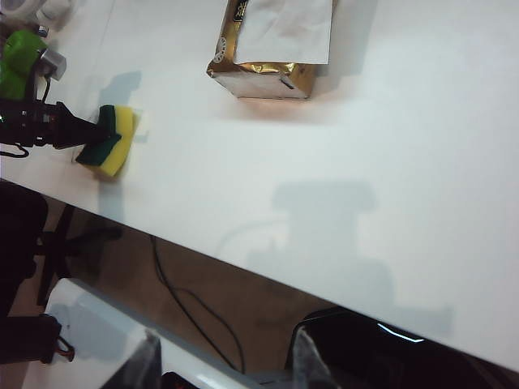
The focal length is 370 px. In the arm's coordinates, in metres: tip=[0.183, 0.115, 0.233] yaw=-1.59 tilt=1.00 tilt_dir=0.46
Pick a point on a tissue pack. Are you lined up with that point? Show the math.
Tissue pack: at (272, 49)
Where the gripper would land if it went straight down: (428, 321)
Offset right in the picture ≈ -0.092 m
Offset up in the picture ≈ 0.225 m
Picture right, in the arm's axes = (cos(yaw), sin(yaw)) = (cos(-1.59), sin(-1.59)) = (-0.019, -1.000)
Picture up, in the arm's axes = (-sin(yaw), cos(yaw)) = (1.000, -0.019)
Move = offset right × picture right + offset up × picture up = -0.092 × (-0.019, -1.000) + 0.225 × (1.000, -0.019) = (0.227, 0.088) m
Goal = tip + move = (0.183, 0.115) + (0.227, 0.088) = (0.410, 0.203) m
Distance to move = √(0.227² + 0.088²) = 0.243 m
Lined up (within 0.02 m)? 0.243 ≥ 0.02, so no
